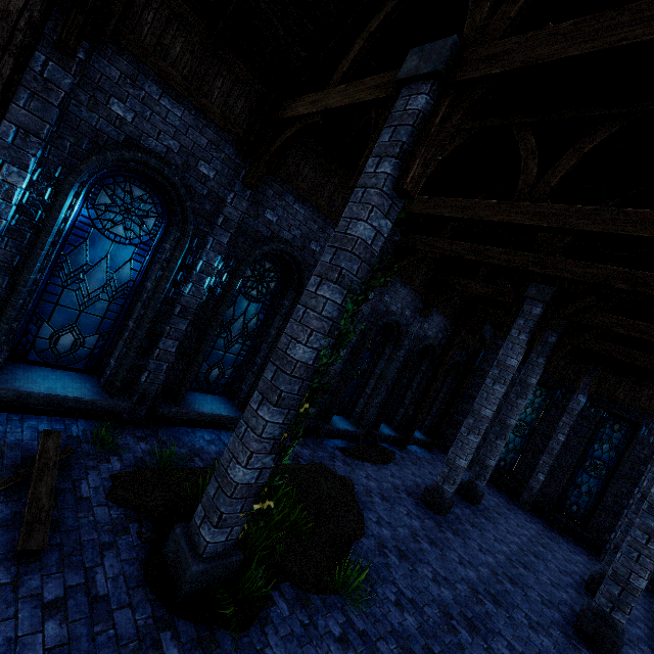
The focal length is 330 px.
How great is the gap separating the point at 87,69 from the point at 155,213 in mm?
2103

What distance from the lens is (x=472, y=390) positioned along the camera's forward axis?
17344 millimetres

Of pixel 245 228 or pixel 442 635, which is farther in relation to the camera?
pixel 245 228

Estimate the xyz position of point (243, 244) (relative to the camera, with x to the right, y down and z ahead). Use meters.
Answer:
(-1.76, -1.74, 6.93)

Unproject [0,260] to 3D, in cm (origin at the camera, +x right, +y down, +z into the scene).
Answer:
(-466, -96, 467)

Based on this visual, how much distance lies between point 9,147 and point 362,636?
8.08 m

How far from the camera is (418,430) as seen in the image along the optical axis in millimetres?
16188

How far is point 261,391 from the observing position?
3.97 meters

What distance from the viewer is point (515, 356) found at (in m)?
9.42

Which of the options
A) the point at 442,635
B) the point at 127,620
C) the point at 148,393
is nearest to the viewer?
the point at 127,620

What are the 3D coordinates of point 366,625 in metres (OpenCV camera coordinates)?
(0.56, 4.24, 4.64)

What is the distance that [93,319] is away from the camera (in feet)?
19.6

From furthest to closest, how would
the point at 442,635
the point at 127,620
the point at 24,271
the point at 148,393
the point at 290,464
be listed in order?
the point at 290,464
the point at 148,393
the point at 442,635
the point at 24,271
the point at 127,620

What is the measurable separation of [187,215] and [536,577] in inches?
473

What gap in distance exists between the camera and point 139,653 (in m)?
3.13

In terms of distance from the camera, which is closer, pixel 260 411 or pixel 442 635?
pixel 260 411

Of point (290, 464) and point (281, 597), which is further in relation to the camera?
point (290, 464)

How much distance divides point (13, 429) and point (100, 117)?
194 inches

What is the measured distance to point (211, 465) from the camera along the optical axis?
655 centimetres

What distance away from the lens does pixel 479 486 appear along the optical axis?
11.7m

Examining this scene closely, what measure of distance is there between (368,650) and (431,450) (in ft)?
42.9

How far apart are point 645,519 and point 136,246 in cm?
1172

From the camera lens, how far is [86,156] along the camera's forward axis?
489 cm
